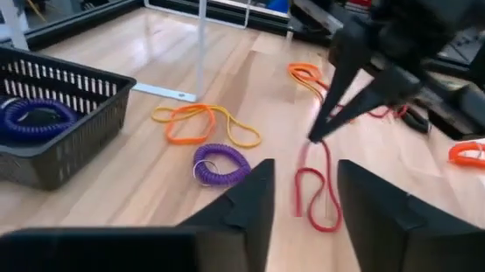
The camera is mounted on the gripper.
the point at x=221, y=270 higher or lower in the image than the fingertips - Lower
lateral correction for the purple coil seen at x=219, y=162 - Left
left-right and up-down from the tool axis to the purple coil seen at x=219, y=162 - 71 mm left, 71 mm down
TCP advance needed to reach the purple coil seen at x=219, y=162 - 147 mm
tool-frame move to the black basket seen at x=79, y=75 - 200 mm left, 9 mm up, 164 mm forward
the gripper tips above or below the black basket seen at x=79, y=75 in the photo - Below
